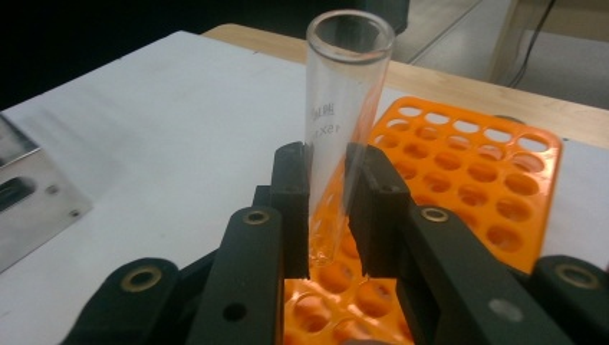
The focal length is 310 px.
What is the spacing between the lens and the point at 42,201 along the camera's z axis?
248mm

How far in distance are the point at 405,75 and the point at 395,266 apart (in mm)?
397

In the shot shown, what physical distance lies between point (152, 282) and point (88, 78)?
53.2 centimetres

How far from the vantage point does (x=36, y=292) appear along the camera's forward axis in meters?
0.230

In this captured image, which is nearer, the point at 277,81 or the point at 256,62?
the point at 277,81

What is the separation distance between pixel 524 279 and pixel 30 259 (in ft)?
1.081

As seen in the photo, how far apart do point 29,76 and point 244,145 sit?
0.588 meters

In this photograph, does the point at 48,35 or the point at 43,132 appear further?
the point at 48,35

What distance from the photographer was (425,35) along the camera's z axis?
6.696 ft

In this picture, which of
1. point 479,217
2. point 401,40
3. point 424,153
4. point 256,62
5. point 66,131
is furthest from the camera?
point 401,40

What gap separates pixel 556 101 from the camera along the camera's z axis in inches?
14.16

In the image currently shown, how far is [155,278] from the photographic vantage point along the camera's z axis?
0.060m

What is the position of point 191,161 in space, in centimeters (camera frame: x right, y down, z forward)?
(-11.4, -1.1, 31.6)

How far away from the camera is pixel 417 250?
69 millimetres

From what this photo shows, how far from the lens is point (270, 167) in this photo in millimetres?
299

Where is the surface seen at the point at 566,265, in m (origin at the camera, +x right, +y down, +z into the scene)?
(0.052, 0.018, 0.061)

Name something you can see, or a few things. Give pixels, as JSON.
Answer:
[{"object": "clear glass tube", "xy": [338, 130]}]

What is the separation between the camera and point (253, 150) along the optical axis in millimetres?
320
